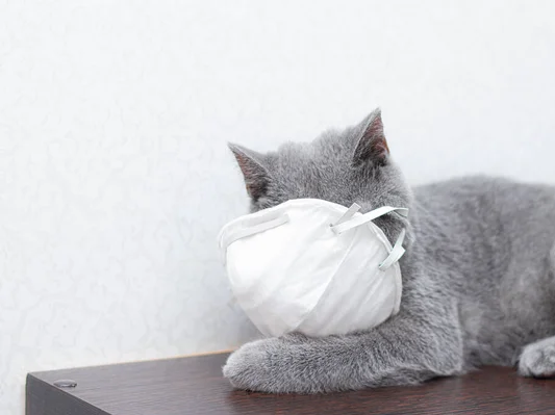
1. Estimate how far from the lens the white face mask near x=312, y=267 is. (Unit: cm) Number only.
70.4
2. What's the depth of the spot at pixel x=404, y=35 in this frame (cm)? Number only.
92.6
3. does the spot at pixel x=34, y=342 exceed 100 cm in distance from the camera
Nope
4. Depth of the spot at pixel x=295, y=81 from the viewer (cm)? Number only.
87.4
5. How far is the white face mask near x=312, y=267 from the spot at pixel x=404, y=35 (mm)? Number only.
300
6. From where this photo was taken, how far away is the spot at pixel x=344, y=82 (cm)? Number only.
89.8
